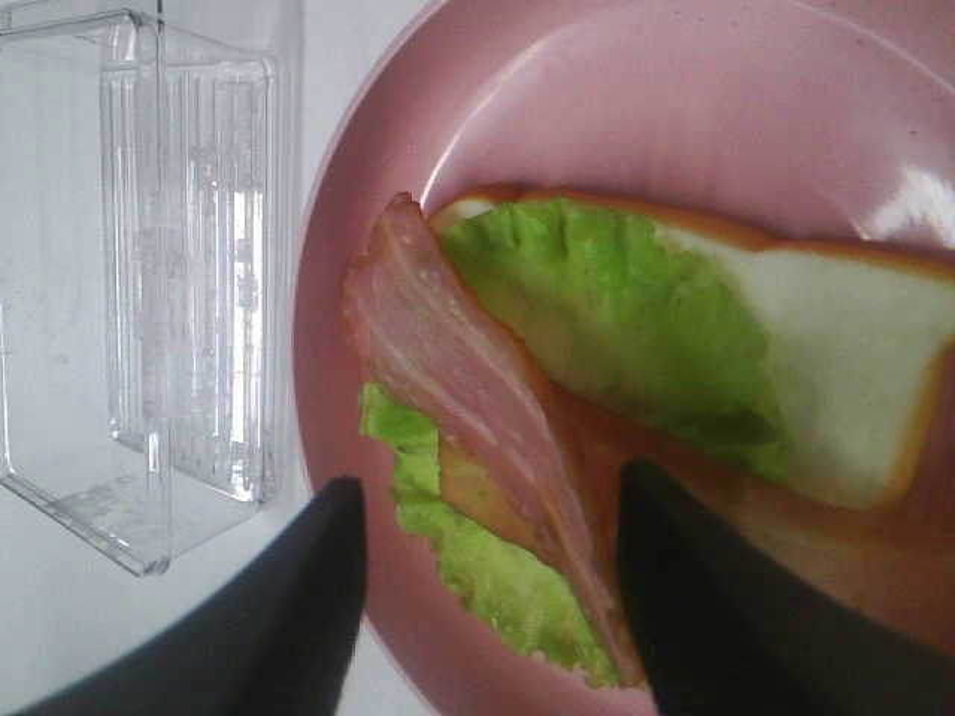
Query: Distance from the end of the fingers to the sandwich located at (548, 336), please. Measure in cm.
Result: 6.4 centimetres.
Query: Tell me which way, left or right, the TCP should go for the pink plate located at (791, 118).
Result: Right.
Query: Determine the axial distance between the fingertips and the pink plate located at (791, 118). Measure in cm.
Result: 6.0 centimetres.
